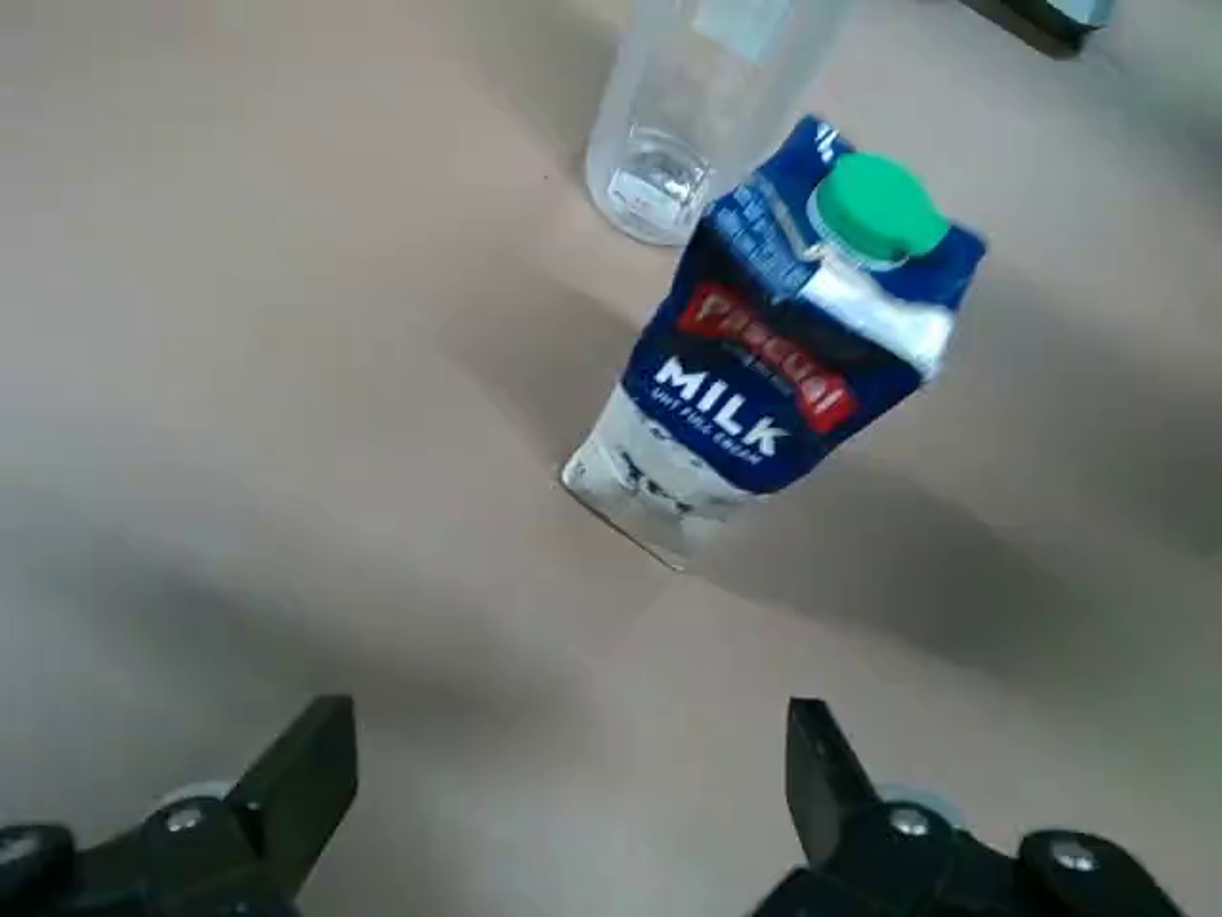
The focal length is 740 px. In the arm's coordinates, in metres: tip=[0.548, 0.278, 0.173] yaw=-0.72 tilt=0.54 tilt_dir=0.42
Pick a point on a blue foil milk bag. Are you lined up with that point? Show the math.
Blue foil milk bag: at (808, 314)
Where the gripper would land: (501, 728)
Gap right in the picture ≈ 0.052 m
Gap up in the picture ≈ 0.092 m
Picture right, in the arm's axes = (cos(yaw), sin(yaw)) = (cos(-0.72), sin(-0.72)) = (0.752, -0.659)
Picture up, in the arm's axes = (-sin(yaw), cos(yaw)) = (0.659, 0.752)
Move = gap right × picture right + gap up × picture up = 0.052 × (0.752, -0.659) + 0.092 × (0.659, 0.752) = (0.100, 0.035) m
Target = tip + move = (0.548, 0.278) + (0.100, 0.035) = (0.648, 0.313) m
Distance to move = √(0.100² + 0.035²) = 0.106 m
Lined up (within 0.02 m)? 0.106 ≥ 0.02, so no
